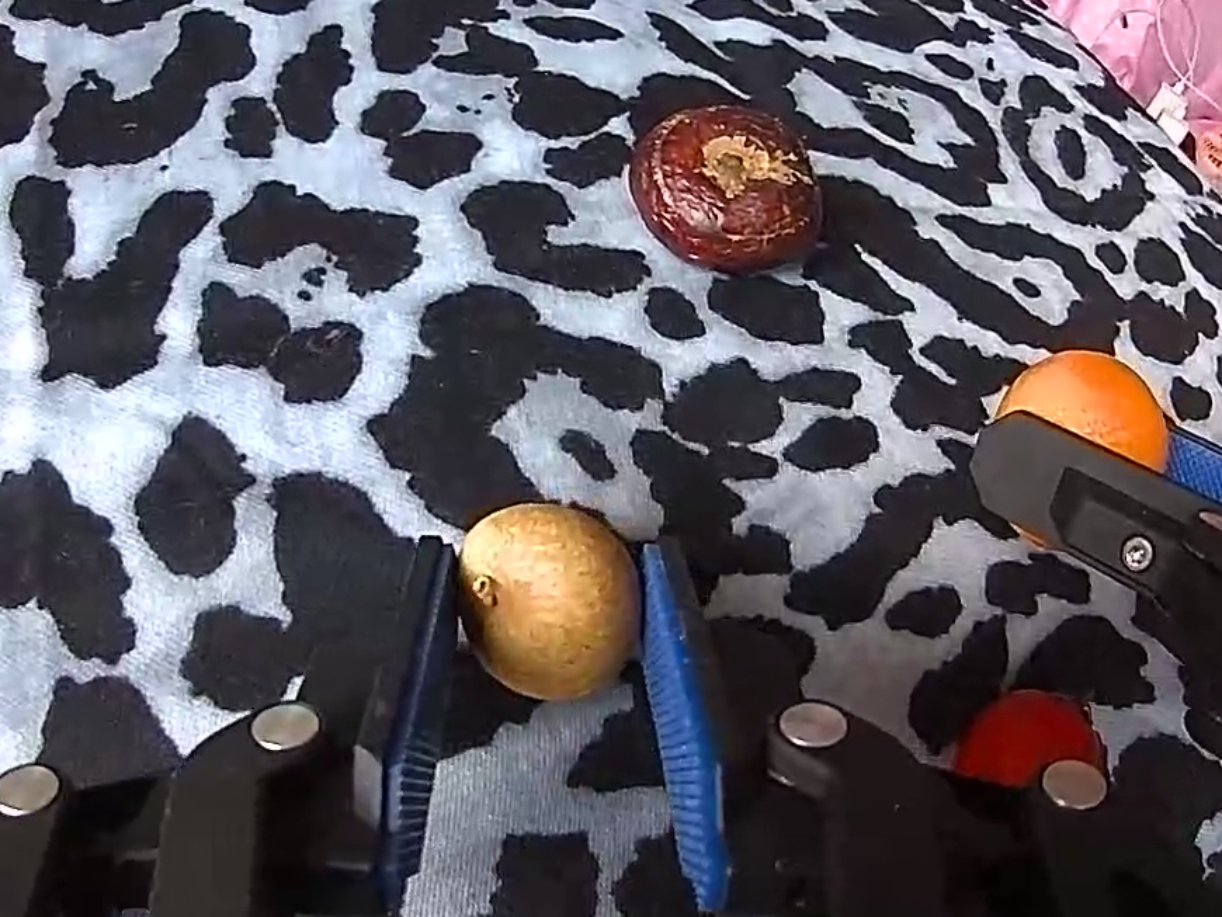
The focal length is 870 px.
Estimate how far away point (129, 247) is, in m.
0.161
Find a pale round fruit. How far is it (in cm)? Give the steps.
Location: (547, 579)
Endpoints: (538, 503), (563, 698)
Size in the image = √((563 - 538)² + (698 - 503)²) = 197 px
Real size ≈ 2.8 cm
Depth = focal length × real size / size in the image = 870 × 2.8 / 197 = 12.4 cm
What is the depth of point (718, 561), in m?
0.146
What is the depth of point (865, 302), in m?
0.190
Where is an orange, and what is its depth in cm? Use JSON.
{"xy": [1078, 388], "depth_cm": 13.8}
